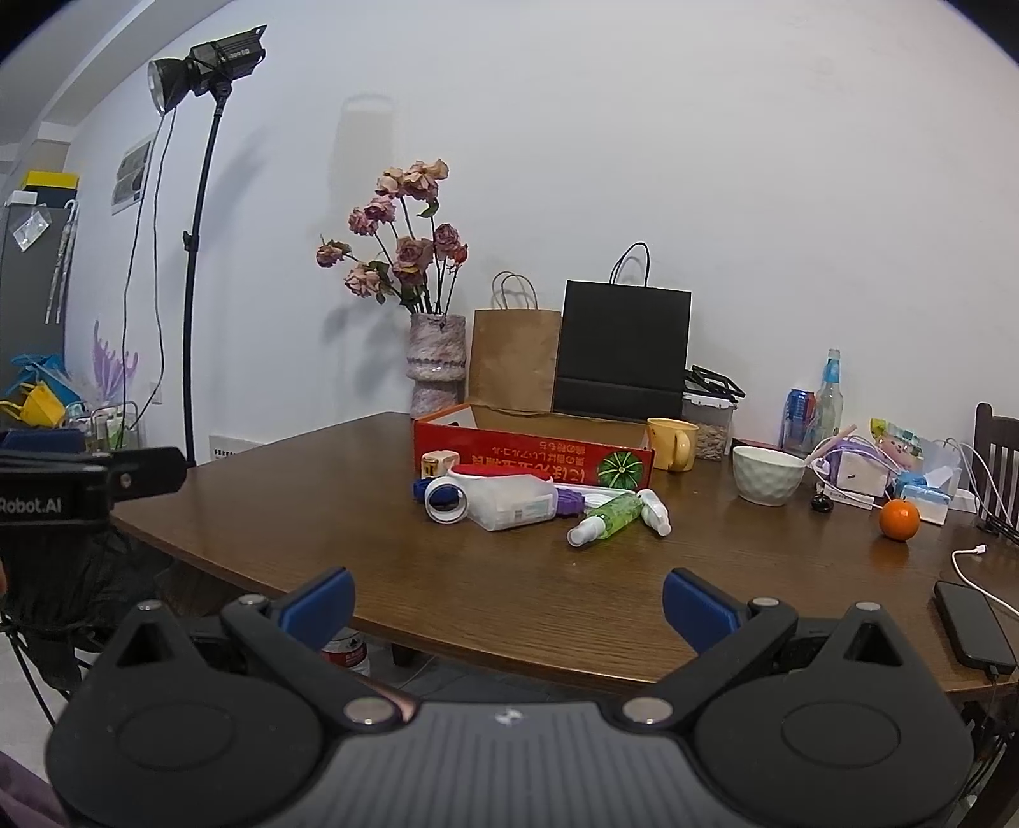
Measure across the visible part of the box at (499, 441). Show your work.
True size ~ 33.0 cm
Endpoints: (413, 433), (652, 456)
Size in pixels = sqrt((652 - 413)**2 + (456 - 433)**2) = 240 px
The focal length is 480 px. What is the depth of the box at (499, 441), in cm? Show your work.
Distance = focal length * true size / size in pixels = 480 * 33.0 / 240 = 66.0 cm
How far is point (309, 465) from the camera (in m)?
0.665
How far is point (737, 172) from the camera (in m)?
0.836
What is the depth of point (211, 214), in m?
1.271
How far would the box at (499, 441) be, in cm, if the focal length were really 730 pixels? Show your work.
Distance = focal length * true size / size in pixels = 730 * 33.0 / 240 = 100.4 cm
